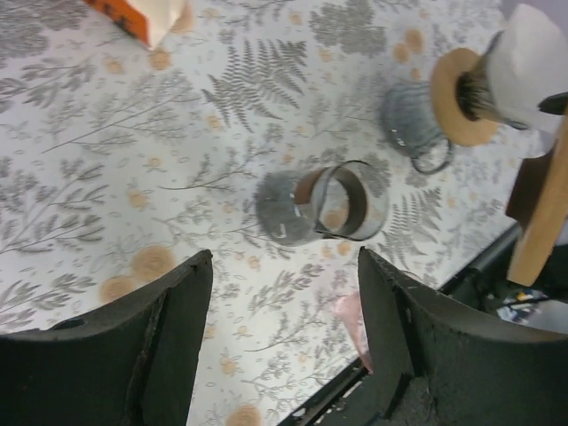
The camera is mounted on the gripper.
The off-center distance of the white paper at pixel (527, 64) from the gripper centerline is 25.1 centimetres to the right.
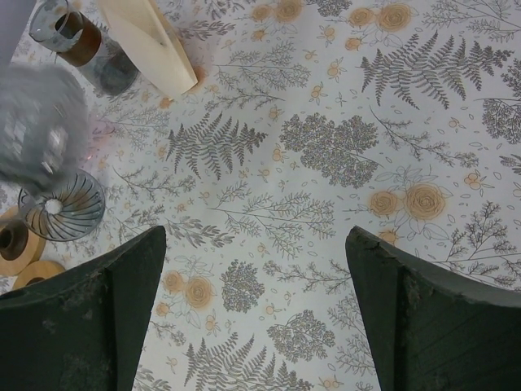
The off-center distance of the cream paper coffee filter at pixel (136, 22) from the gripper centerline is 15.3 centimetres to the left.
